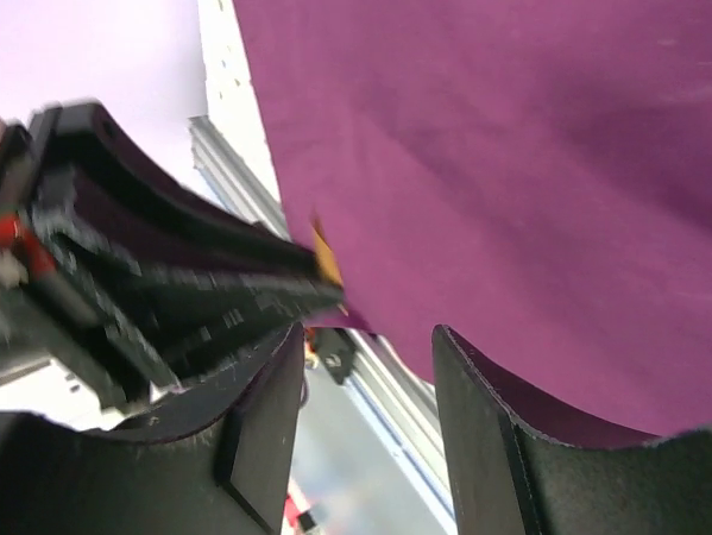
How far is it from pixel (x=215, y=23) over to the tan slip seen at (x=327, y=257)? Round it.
About 36 cm
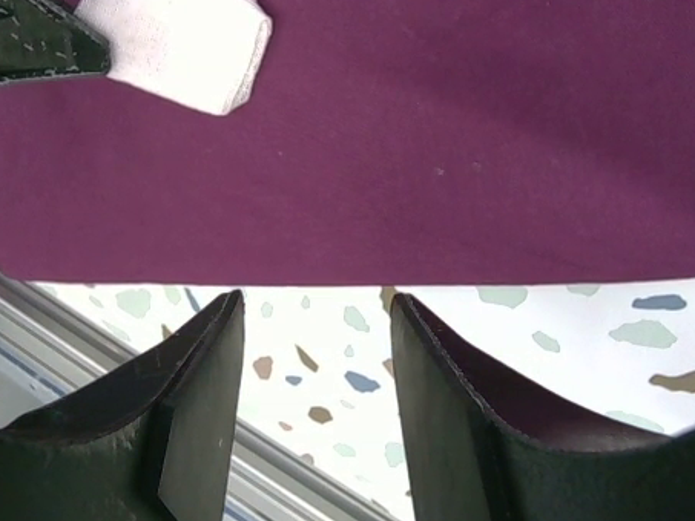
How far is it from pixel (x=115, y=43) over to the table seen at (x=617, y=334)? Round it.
About 22 cm
